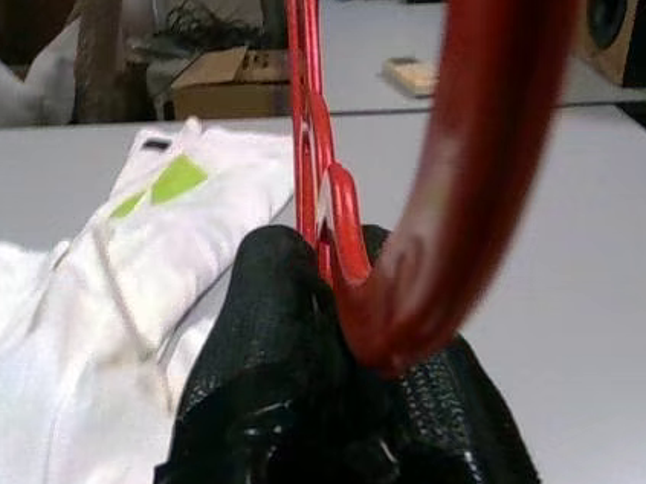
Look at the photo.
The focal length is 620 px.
Which is nearer in depth, the surface at 158,220 or the surface at 155,319?
The surface at 155,319
What's the distance from my viewpoint to the surface at 205,368?
0.066 metres
Which one is more distant from the lens: the surface at 298,254 or the surface at 58,242?
The surface at 58,242
Find the distance between the surface at 20,330 and the camera.
0.341 metres
If I'm looking through this camera, how far away is the surface at 25,467?
0.258 metres
Using depth, how far is the surface at 205,368 from the surface at 58,242?
0.450 metres
